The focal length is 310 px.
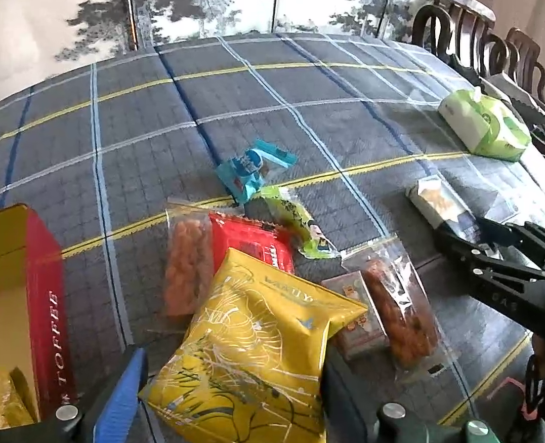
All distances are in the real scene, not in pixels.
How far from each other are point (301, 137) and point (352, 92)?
0.145m

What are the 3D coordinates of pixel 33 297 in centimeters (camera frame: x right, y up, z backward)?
(-12.6, -3.6, -12.6)

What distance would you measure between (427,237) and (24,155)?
410 mm

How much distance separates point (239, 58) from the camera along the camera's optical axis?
40.9 cm

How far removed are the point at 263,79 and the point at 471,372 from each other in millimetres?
382

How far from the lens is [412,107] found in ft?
1.295

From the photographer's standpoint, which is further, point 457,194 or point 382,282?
point 457,194

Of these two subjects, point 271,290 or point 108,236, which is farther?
point 108,236

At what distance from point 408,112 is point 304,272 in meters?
0.305

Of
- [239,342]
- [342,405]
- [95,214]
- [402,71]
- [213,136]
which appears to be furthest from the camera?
[402,71]

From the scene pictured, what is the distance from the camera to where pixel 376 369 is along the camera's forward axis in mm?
175

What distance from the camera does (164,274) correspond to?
0.195 m

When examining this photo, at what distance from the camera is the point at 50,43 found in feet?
1.999

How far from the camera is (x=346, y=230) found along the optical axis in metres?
0.240

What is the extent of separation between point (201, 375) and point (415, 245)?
210mm

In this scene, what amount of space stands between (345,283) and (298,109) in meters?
0.221

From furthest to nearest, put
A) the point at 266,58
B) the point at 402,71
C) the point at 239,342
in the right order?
the point at 402,71, the point at 266,58, the point at 239,342

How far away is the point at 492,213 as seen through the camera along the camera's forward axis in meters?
0.284

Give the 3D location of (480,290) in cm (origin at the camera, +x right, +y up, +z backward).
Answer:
(14.4, -4.0, -17.6)

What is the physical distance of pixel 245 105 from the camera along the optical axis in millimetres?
326

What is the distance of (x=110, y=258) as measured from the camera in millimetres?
196

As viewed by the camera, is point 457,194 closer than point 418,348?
No

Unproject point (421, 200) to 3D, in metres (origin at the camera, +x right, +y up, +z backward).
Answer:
(0.133, 0.023, -0.256)
